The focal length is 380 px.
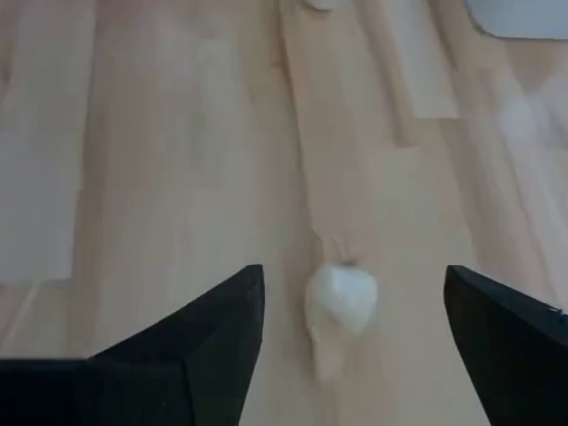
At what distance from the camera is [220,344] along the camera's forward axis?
7.3 cm

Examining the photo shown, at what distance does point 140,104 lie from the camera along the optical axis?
26.9 centimetres

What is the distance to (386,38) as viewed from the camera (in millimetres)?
320

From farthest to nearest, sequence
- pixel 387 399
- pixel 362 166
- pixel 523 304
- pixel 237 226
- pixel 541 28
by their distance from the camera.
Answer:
pixel 541 28, pixel 362 166, pixel 237 226, pixel 387 399, pixel 523 304

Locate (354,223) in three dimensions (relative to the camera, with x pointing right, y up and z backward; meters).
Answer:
(0.047, -0.007, -0.252)

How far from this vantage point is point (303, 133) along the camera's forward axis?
0.275 m

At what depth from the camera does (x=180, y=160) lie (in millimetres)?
256

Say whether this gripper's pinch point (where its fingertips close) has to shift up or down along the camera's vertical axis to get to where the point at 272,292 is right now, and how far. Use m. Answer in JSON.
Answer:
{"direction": "down", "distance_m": 0.028}

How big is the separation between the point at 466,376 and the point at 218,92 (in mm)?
249

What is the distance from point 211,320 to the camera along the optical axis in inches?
2.88

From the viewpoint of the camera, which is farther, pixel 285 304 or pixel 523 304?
pixel 285 304

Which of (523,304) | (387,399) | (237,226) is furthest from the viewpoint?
(237,226)

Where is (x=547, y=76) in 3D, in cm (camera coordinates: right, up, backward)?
(24.0, 12.5, -32.7)

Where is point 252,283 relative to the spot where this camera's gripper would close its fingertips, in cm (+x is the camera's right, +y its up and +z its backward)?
(-2.9, 0.2, 1.4)

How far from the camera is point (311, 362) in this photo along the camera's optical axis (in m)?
0.216

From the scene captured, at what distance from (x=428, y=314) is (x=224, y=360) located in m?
0.192

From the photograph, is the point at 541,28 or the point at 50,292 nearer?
the point at 50,292

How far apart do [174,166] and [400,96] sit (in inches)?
7.04

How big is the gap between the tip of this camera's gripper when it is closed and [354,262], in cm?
13.7

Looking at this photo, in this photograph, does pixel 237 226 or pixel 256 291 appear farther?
pixel 237 226

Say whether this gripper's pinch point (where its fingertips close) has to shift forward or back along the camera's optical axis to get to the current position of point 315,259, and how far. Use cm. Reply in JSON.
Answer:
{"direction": "forward", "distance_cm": 13.2}

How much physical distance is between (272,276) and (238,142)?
0.311 feet

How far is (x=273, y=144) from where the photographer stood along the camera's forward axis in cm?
26.8

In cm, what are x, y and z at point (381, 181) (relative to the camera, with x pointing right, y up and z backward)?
(6.9, 2.2, -26.6)

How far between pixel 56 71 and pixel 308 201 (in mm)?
190

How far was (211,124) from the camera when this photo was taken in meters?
0.269

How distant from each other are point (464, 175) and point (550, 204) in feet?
0.239
